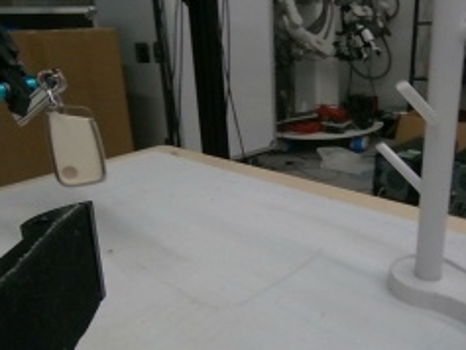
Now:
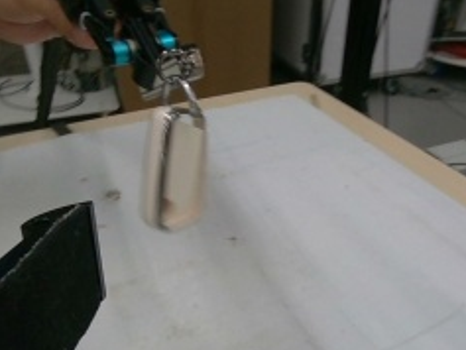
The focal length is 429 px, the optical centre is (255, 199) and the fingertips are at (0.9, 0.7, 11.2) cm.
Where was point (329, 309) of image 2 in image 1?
[208, 277]
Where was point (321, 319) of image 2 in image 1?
[202, 285]
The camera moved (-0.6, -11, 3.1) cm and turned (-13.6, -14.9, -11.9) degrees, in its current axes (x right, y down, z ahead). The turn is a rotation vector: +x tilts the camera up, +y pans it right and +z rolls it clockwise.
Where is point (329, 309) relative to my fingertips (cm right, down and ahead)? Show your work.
In image 1: (208, 277)
Lens distortion: small
With the camera's turn undone = (208, 277) rotated by (13.6, 14.9, 11.9) degrees = (315, 175)
Disparity in y = 175 − 309 = -134 px
Pixels from centre = 175 − 199 = -24 px
Depth = (focal length × move down − pixels from centre × move ahead) ÷ disparity = (429 × (-11) − (-24) × 3.1) ÷ (-134) = (-4719 − (-74.4)) ÷ (-134) = -4644.6 ÷ (-134) = 34.7 cm
Right of the camera = (x − centre x) × depth ÷ focal length = (329 − 255) × 34.7 ÷ 429 = 6.0 cm
Down from the camera = (y − centre y) × depth ÷ focal length = (309 − 199) × 34.7 ÷ 429 = 8.9 cm
From the fingertips = (right, down, depth) − fingertips = (6.0, 8.9, 34.7) − (0.9, 0.7, 11.2) = (5.1, 8.2, 23.5) cm
If I closed now, would that point be between the fingertips? no
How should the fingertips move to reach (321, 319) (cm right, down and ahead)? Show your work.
In image 1: (202, 285)
Lens distortion: small
With the camera's turn undone = (202, 285) rotated by (13.6, 14.9, 11.9) degrees = (308, 181)
Disparity in y = 181 − 319 = -138 px
Pixels from centre = 181 − 199 = -18 px
Depth = (focal length × move down − pixels from centre × move ahead) ÷ disparity = (429 × (-11) − (-18) × 3.1) ÷ (-138) = (-4719 − (-55.8)) ÷ (-138) = -4663.2 ÷ (-138) = 33.8 cm
Right of the camera = (x − centre x) × depth ÷ focal length = (321 − 255) × 33.8 ÷ 429 = 5.2 cm
Down from the camera = (y − centre y) × depth ÷ focal length = (319 − 199) × 33.8 ÷ 429 = 9.5 cm
From the fingertips = (right, down, depth) − fingertips = (5.2, 9.5, 33.8) − (0.9, 0.7, 11.2) = (4.3, 8.8, 22.6) cm
If I closed now, would that point be between the fingertips? no
